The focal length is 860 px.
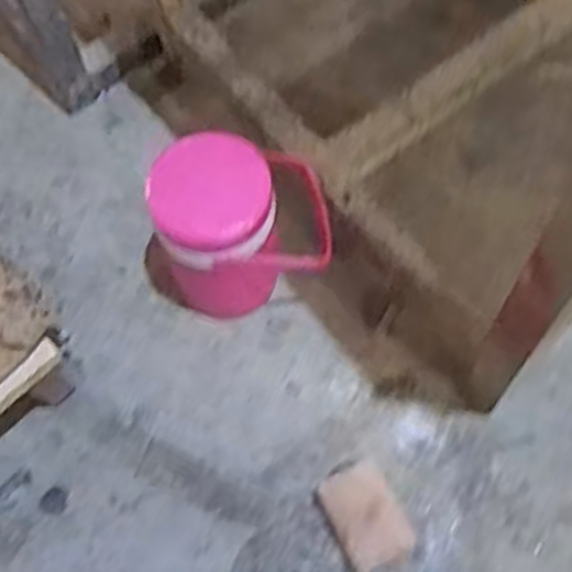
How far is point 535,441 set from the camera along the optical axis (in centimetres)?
83.6

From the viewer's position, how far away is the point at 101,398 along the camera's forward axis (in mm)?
886

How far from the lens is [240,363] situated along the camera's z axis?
34.62 inches

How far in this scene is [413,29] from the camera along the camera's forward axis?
104.1cm

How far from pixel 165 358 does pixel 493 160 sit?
1.369 ft

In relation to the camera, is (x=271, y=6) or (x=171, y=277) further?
(x=271, y=6)

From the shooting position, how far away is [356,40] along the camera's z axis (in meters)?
1.028

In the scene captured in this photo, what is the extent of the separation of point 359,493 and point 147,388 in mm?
242

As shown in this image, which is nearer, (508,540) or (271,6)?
(508,540)

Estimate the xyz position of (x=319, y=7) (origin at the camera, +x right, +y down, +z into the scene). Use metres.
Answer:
(0.042, -0.349, 1.045)

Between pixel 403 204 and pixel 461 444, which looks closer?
pixel 461 444

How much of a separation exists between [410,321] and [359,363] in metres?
0.068

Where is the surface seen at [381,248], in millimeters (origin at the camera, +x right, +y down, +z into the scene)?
(90, -36, 805)

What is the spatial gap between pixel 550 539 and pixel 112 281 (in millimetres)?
504

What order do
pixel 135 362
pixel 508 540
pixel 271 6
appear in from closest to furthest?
pixel 508 540, pixel 135 362, pixel 271 6

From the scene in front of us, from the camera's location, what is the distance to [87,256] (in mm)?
941

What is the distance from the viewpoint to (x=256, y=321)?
89.4 centimetres

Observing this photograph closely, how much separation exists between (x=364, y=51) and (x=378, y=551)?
1.896 feet

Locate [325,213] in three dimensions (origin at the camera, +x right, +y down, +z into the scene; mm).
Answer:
(36, -67, 793)

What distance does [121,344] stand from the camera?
0.901m

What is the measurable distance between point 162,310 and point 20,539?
0.250m

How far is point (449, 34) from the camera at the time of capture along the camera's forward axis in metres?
1.040

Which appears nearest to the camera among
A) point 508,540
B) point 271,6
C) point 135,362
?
point 508,540
